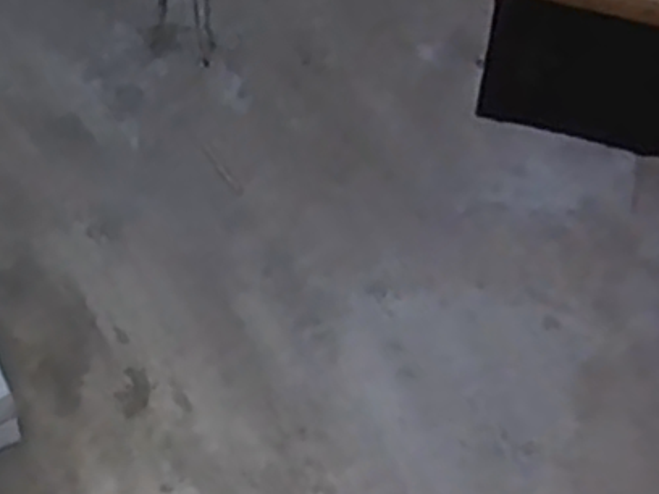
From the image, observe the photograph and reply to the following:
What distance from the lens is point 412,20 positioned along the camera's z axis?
188.8 cm

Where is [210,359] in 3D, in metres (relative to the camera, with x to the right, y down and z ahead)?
(-0.194, 0.183, 1.532)

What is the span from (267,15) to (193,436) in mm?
833

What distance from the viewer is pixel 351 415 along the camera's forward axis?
59.46 inches

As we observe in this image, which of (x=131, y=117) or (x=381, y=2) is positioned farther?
(x=381, y=2)

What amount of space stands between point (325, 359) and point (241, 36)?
2.178 feet

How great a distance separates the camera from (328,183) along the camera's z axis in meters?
1.70

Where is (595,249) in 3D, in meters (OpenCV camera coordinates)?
(0.433, 0.005, 1.691)

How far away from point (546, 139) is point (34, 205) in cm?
92.4

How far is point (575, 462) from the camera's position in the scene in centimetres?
153.1

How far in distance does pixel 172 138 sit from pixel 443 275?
535 mm

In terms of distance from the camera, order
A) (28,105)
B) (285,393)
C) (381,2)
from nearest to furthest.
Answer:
(285,393)
(28,105)
(381,2)

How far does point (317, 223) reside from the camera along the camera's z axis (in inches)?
65.11

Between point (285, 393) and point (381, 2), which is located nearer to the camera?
point (285, 393)

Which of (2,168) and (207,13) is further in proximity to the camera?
(207,13)

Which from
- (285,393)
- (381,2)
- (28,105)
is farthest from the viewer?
(381,2)

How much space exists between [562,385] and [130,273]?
712mm

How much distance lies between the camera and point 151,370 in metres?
1.51

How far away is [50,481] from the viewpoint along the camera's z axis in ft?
4.57

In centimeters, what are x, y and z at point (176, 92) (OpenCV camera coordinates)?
(-28.1, -28.4, 172.4)

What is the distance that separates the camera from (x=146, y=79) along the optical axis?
1.75 meters

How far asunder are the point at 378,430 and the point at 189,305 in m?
0.36

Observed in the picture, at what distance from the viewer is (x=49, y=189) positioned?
1.60m
